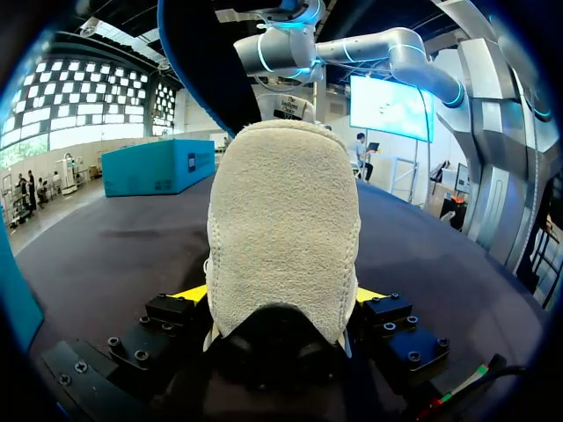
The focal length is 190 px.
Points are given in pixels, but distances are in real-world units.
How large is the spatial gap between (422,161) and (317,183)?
12.068 feet

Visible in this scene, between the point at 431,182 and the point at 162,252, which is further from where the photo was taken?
the point at 431,182

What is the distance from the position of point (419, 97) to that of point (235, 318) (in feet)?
8.039

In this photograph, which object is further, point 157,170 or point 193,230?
point 157,170

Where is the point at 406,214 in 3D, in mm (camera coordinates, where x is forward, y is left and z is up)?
(355, -289, 1)

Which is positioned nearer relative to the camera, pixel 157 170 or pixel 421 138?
pixel 157 170

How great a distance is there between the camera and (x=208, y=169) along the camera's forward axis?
66.1 centimetres

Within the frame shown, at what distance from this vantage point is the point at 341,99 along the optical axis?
467.7cm

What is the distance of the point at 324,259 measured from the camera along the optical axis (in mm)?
67

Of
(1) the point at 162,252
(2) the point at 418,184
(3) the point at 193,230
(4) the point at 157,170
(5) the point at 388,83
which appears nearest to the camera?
(1) the point at 162,252

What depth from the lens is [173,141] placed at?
0.370 m

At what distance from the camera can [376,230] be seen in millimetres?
271

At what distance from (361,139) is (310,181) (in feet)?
13.416

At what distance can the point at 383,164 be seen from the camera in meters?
3.411

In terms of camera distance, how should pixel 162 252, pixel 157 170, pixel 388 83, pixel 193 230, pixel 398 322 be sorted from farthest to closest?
pixel 388 83 > pixel 157 170 > pixel 193 230 > pixel 162 252 > pixel 398 322

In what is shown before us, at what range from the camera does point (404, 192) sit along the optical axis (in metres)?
2.918

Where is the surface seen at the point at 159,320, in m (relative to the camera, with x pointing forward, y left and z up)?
(0.062, 0.056, -0.049)

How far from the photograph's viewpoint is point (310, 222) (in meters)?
0.066

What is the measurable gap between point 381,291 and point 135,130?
6.589 metres

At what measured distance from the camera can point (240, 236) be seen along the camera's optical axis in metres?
0.068

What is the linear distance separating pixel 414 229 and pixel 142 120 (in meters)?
6.814

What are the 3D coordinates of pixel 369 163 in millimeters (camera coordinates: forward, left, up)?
(3450, -1843, 1066)
